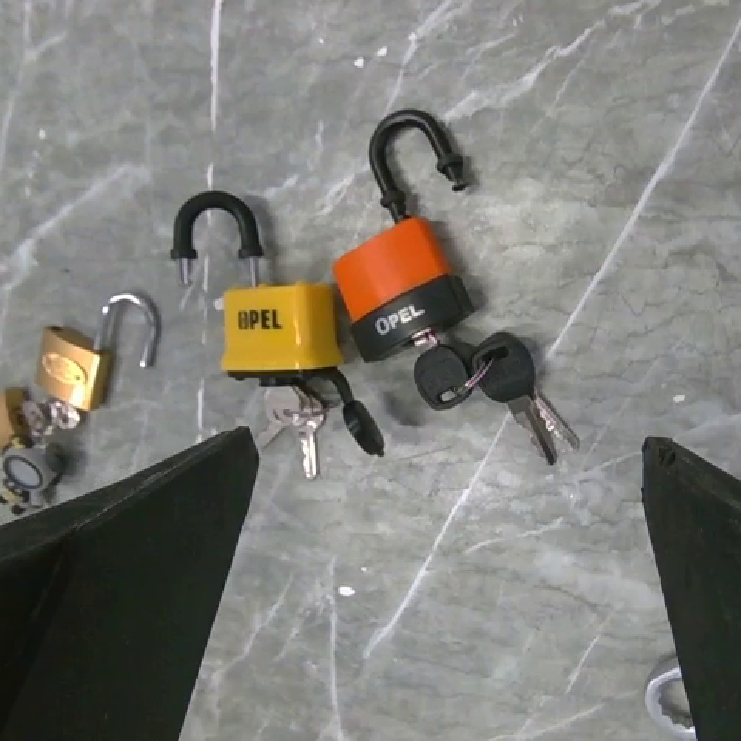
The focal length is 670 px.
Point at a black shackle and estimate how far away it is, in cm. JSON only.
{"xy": [408, 119], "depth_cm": 25.6}
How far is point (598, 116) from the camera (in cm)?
23.9
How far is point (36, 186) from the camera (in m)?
0.328
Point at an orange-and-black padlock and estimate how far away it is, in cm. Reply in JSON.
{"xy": [408, 301], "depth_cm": 24.7}
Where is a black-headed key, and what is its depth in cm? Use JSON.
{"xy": [502, 358], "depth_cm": 25.1}
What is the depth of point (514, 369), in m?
0.250
